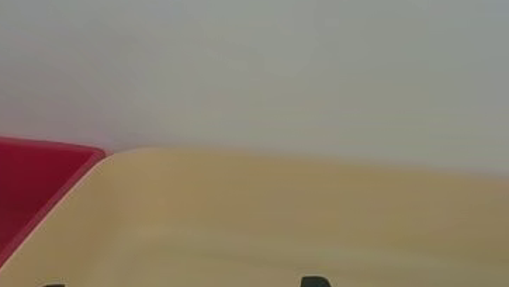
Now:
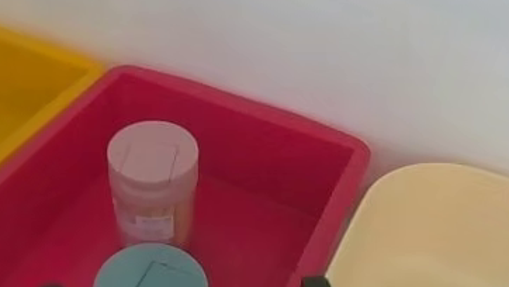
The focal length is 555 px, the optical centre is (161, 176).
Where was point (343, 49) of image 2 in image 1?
[69, 87]
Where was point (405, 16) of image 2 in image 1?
[97, 56]
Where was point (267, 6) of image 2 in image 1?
[17, 67]
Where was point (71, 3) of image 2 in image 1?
out of view
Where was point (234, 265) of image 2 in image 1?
hidden
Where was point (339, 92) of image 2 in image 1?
[75, 118]
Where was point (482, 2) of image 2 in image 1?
[133, 39]
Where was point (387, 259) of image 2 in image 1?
[131, 229]
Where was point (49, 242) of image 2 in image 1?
out of view
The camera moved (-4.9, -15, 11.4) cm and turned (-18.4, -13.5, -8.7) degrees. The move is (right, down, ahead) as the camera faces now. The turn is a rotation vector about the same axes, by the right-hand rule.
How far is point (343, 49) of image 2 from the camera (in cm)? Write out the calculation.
Same point in image 1: (69, 87)
Lens distortion: small
Corrected for the turn = (69, 87) rotated by (18.4, 13.5, 8.7) degrees = (229, -116)
Parallax in y = -116 - 49 = -165 px
Pixels from centre = -116 - 176 = -292 px
Depth = (focal length × move down - pixels from centre × move ahead) / parallax = (555 × (-15) - (-292) × 11.4) / (-165) = (-8325 - (-3328.8)) / (-165) = -4996.2 / (-165) = 30.3 cm
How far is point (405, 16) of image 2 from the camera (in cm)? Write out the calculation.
Same point in image 1: (97, 56)
Lens distortion: small
Corrected for the turn = (97, 56) rotated by (18.4, 13.5, 8.7) degrees = (266, -153)
Parallax in y = -153 - 16 = -169 px
Pixels from centre = -153 - 176 = -329 px
Depth = (focal length × move down - pixels from centre × move ahead) / parallax = (555 × (-15) - (-329) × 11.4) / (-169) = (-8325 - (-3750.6)) / (-169) = -4574.4 / (-169) = 27.1 cm
